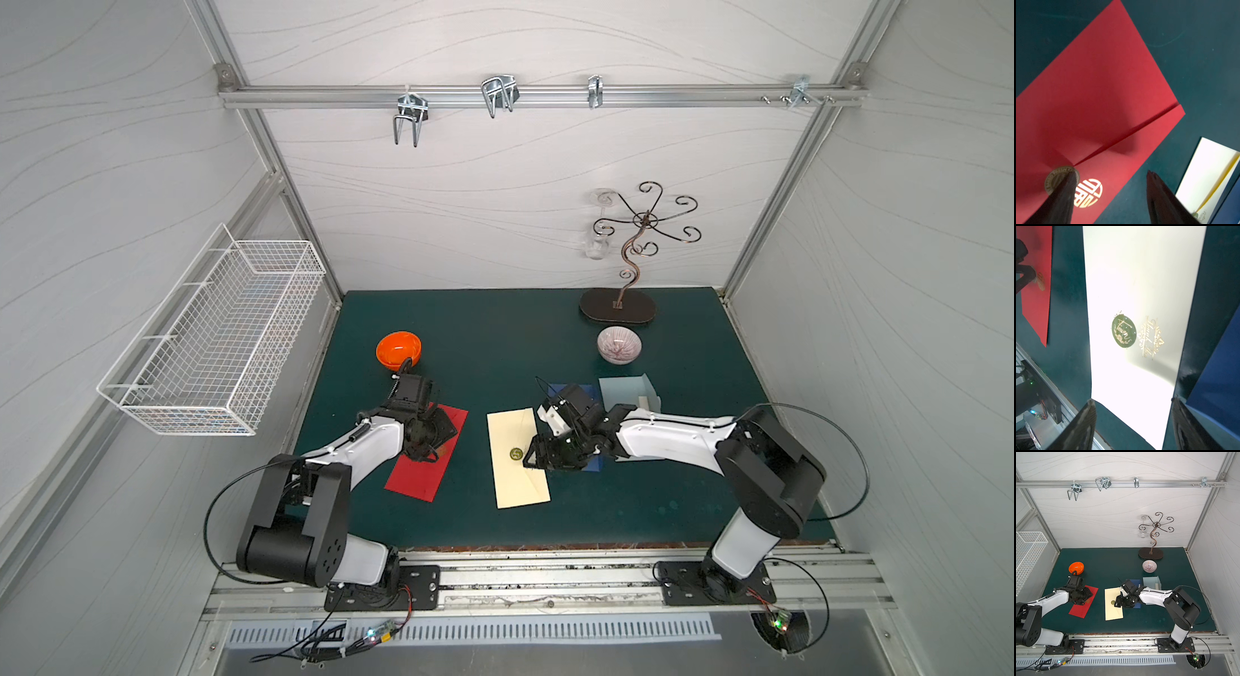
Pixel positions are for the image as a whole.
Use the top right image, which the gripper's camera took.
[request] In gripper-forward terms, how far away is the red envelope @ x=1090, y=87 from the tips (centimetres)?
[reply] 2.1 centimetres.
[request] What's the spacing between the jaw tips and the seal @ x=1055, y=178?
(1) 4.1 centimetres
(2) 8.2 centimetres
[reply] 1
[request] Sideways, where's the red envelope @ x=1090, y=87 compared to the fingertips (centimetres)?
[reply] 1.5 centimetres to the left.
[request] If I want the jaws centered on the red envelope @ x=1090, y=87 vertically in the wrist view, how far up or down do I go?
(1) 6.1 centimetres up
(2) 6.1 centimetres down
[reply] 1
